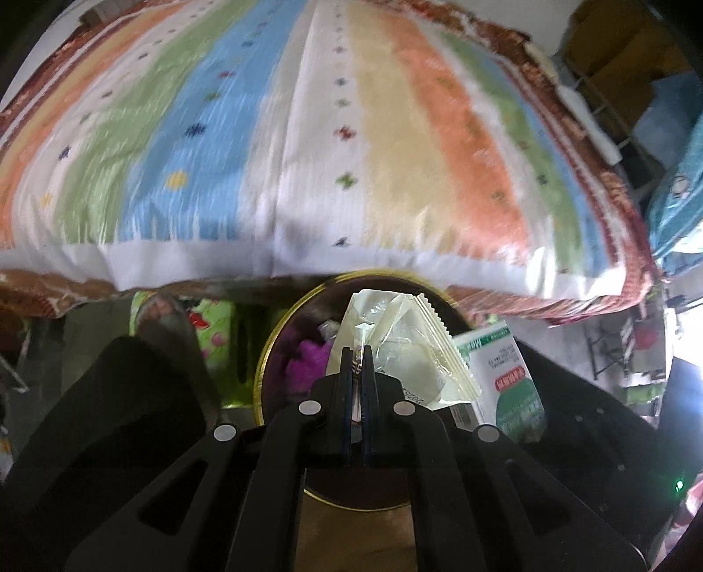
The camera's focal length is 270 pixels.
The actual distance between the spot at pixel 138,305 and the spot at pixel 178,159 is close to 355 mm.
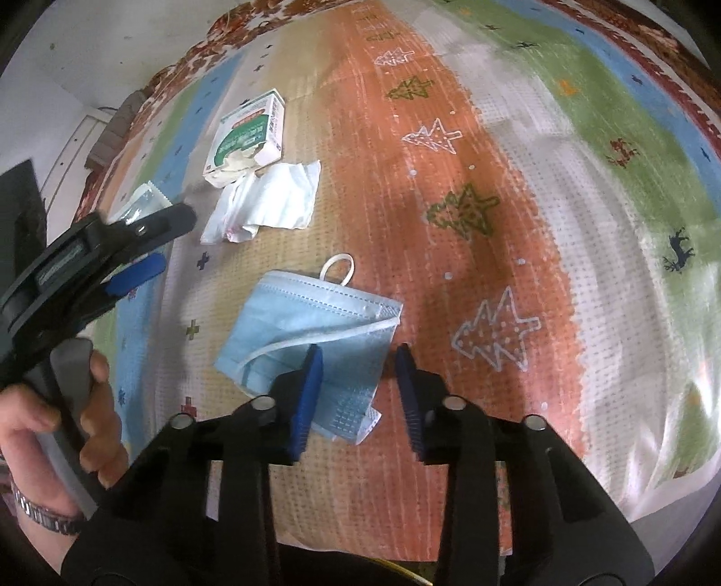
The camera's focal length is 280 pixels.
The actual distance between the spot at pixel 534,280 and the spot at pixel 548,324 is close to 23 mm.
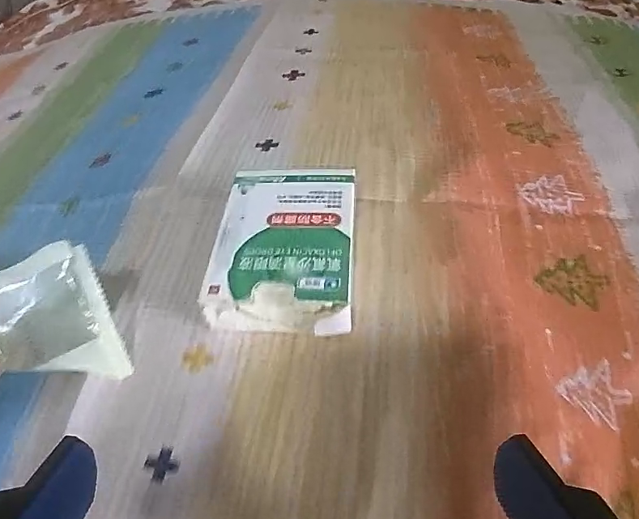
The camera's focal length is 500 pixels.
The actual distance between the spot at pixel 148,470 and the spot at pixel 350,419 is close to 89 mm.
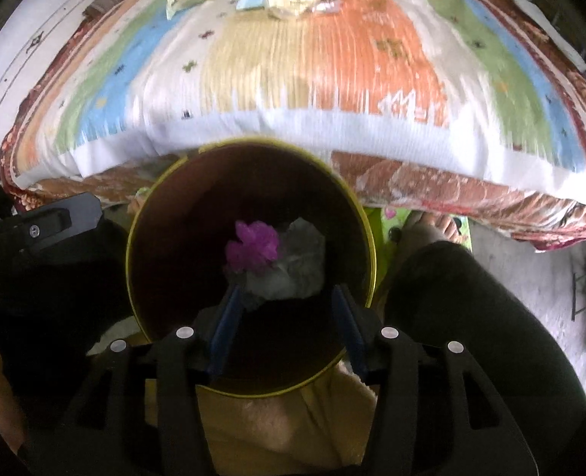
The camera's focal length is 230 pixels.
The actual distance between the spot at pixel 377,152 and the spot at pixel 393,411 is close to 198 mm.
